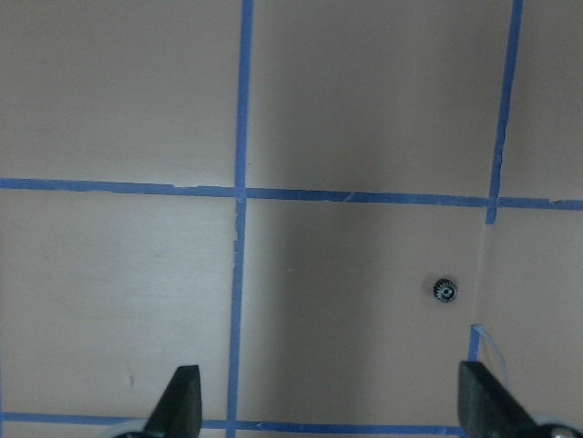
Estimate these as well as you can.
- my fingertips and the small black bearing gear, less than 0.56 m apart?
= Yes
